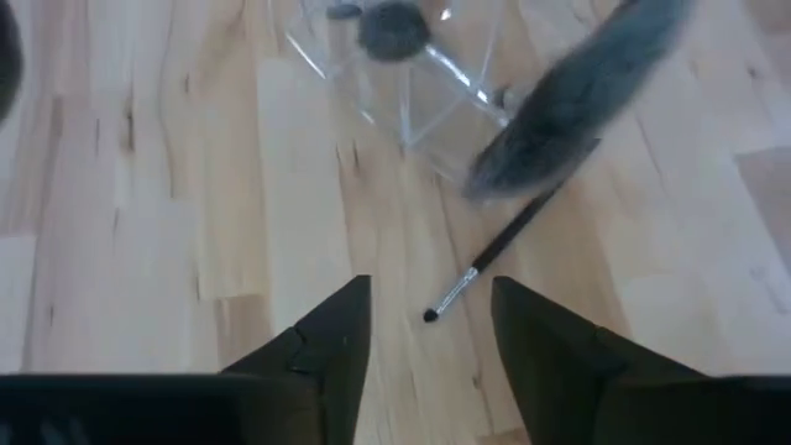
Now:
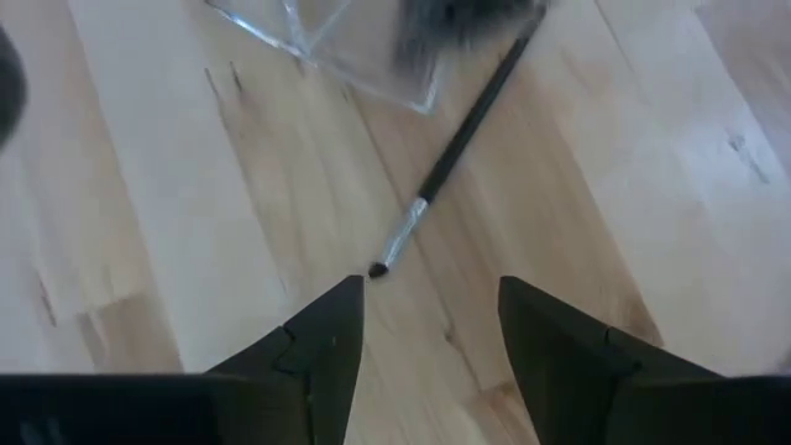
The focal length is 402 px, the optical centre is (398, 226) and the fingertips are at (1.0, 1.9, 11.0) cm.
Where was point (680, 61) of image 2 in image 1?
[714, 196]
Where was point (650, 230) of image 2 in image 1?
[666, 333]
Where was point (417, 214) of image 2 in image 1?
[468, 278]
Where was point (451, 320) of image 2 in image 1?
[480, 367]
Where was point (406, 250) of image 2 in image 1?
[454, 304]
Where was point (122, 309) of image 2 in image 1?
[244, 302]
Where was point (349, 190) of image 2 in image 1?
[420, 251]
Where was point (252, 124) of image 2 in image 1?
[360, 190]
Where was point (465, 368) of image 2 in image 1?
[484, 409]
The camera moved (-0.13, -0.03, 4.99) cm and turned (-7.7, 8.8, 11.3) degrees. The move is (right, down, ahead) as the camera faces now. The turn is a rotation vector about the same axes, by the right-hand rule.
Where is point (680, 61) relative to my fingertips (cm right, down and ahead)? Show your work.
Match in image 1: (714, 196)
Lens distortion: small
With the camera's turn undone = (714, 196) rotated by (7.7, -8.8, -11.3) degrees = (616, 95)
Shift in x = 616 - 680 = -64 px
Pixels from centre = 616 - 398 = 218 px
Depth = (focal length * move right - pixels from centre * move ahead) / shift = (402 * (-0.13) - 218 * 4.99) / (-64) = (-52.26 - 1087.82) / (-64) = -1140.08 / (-64) = 17.8 cm
Right of the camera ≈ 12.7 cm
Down from the camera ≈ -7.4 cm
From the fingertips = (right, down, depth) - fingertips = (12.7, -7.4, 17.8) - (1.0, 1.9, 11.0) = (11.7, -9.3, 6.8) cm
Between the fingers? no
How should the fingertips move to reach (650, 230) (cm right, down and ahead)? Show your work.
Match in image 1: (666, 333)
Lens distortion: small
With the camera's turn undone = (666, 333) rotated by (7.7, -8.8, -11.3) degrees = (590, 228)
Shift in x = 590 - 650 = -60 px
Pixels from centre = 590 - 398 = 192 px
Depth = (focal length * move right - pixels from centre * move ahead) / shift = (402 * (-0.13) - 192 * 4.99) / (-60) = (-52.26 - 958.08) / (-60) = -1010.34 / (-60) = 16.8 cm
Right of the camera ≈ 10.7 cm
Down from the camera ≈ 0.2 cm
From the fingertips = (right, down, depth) - fingertips = (10.7, 0.2, 16.8) - (1.0, 1.9, 11.0) = (9.7, -1.7, 5.8) cm
Between the fingers? no
